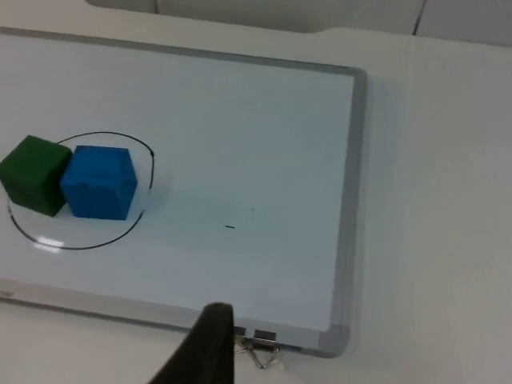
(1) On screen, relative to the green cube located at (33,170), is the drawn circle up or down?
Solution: down
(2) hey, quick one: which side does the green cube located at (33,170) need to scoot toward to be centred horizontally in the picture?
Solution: right
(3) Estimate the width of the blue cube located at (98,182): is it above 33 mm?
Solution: yes
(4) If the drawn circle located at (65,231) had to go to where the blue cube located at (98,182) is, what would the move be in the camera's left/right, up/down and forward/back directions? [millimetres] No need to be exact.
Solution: right 40, up 45 and back 28
